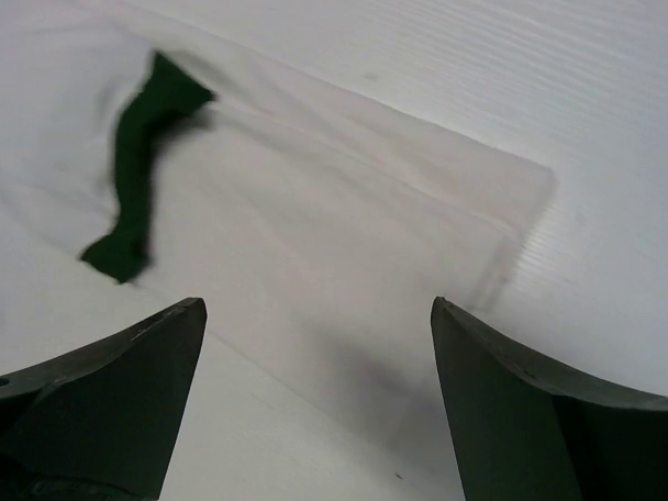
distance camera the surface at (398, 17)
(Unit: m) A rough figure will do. About 0.27 m
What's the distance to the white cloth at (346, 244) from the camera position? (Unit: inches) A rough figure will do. About 11 in
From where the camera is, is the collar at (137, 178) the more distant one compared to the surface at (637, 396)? Yes
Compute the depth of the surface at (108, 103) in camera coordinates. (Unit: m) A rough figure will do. About 0.34 m
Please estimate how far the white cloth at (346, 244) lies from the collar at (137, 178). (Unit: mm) About 164 mm
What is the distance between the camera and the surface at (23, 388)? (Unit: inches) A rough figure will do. About 3 in
